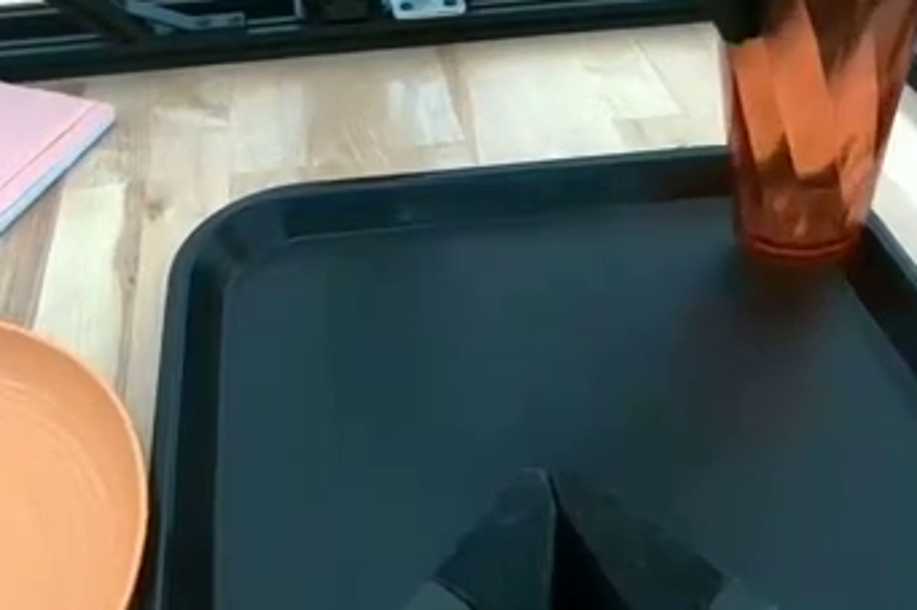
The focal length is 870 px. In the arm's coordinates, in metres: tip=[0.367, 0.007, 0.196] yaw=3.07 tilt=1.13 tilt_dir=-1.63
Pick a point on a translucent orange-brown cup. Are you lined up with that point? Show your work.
Translucent orange-brown cup: at (829, 65)
Where the gripper would land if lowered vertically: below the picture
Offset right in the picture ≈ 0.137 m
Offset up in the picture ≈ 0.263 m
Picture right, in the arm's axes = (cos(yaw), sin(yaw)) = (cos(3.07), sin(3.07)) = (-0.997, 0.072)
Picture up, in the arm's axes = (-sin(yaw), cos(yaw)) = (-0.072, -0.997)
Move = offset right × picture right + offset up × picture up = 0.137 × (-0.997, 0.072) + 0.263 × (-0.072, -0.997) = (-0.156, -0.252) m
New position = tip + move = (0.367, 0.007) + (-0.156, -0.252) = (0.211, -0.245) m
Length of the move = √((-0.156)² + (-0.252)²) = 0.296 m
Lined up (within 0.02 m)? 0.296 ≥ 0.02, so no
